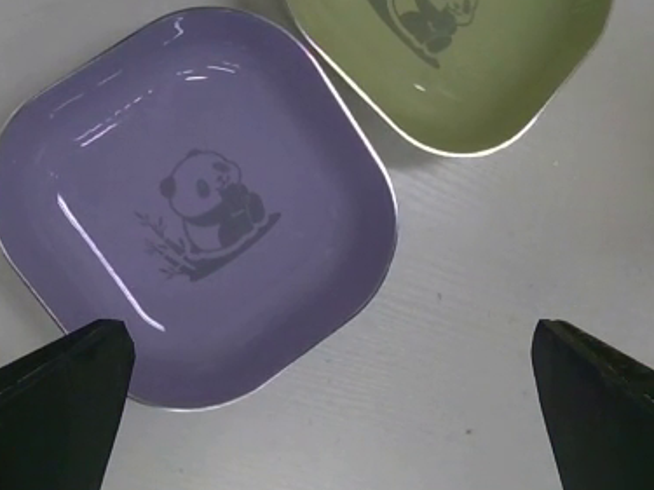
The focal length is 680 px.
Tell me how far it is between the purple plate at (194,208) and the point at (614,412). 226 millimeters
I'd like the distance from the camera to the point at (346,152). 294 millimeters
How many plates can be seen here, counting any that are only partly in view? There are two plates in view.
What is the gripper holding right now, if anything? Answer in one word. Nothing
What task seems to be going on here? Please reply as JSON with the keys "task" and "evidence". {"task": "possibly picking up or moving a plate", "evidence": "the open gripper is above a table with plates on it, but the exact goal isn't clear"}
